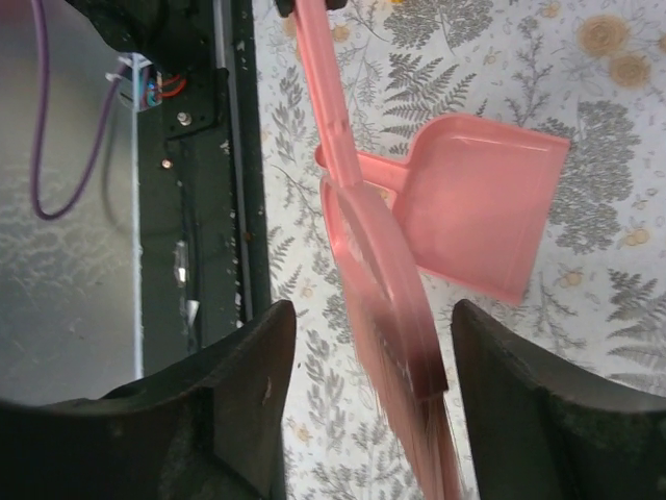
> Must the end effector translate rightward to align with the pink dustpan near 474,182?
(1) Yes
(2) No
1
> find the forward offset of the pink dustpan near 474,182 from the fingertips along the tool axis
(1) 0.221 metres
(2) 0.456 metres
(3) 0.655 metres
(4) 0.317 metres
1
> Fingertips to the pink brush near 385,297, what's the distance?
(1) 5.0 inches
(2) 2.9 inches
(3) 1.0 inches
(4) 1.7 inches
3
